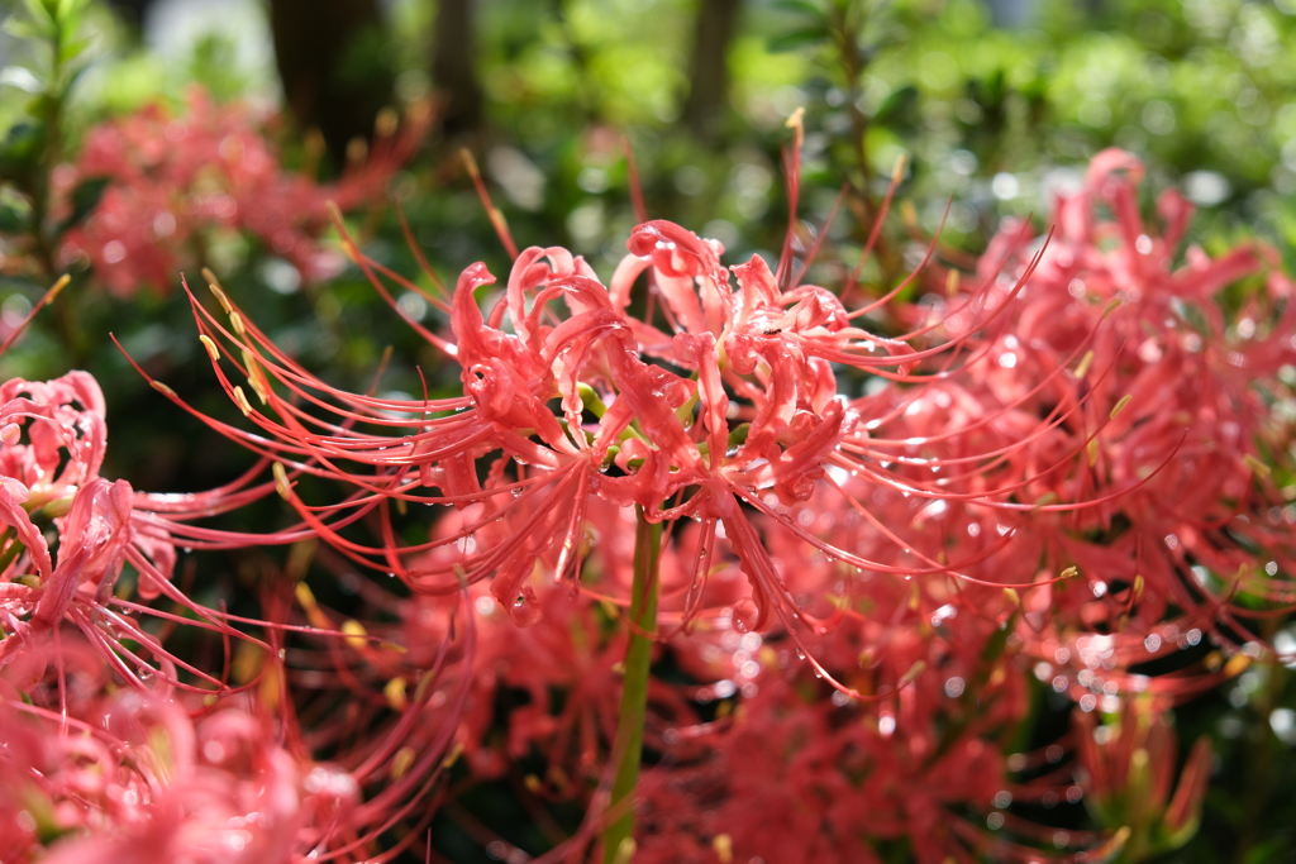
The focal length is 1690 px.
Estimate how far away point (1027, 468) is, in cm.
37.6
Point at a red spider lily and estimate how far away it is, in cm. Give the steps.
Location: (605, 418)
Edges: (223, 430), (1001, 314)
Size in the image = sqrt((1001 - 223)^2 + (430 - 314)^2) = 787 px
Real size ≈ 15.5 cm
Distance from the camera = focal length * real size / size in the image = 1690 * 15.5 / 787 = 33.3 cm
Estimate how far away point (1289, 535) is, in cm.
40.9
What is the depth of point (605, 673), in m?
0.42
